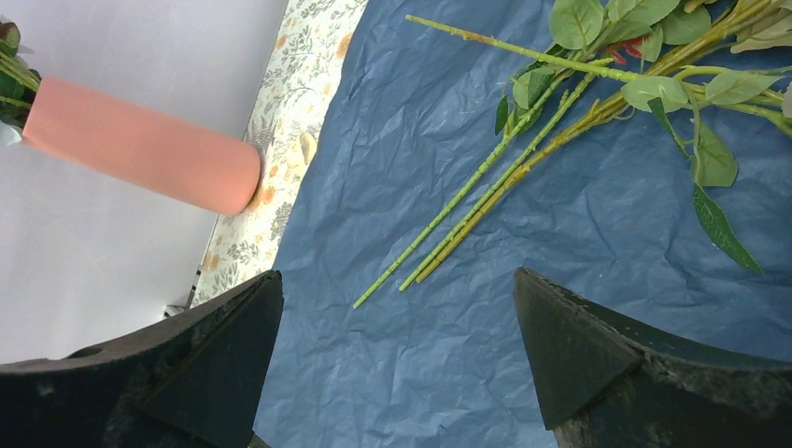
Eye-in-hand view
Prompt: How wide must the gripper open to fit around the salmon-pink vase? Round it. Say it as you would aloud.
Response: ten centimetres

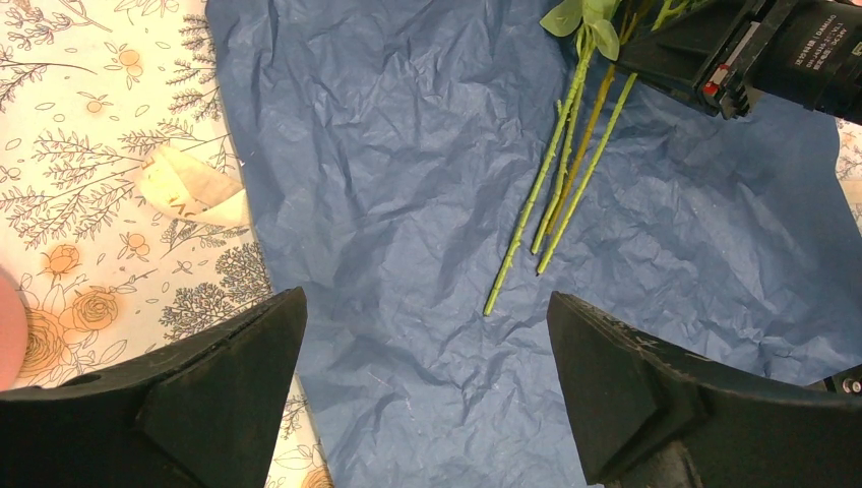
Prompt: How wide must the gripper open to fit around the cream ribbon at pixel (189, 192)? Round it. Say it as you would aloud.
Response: four centimetres

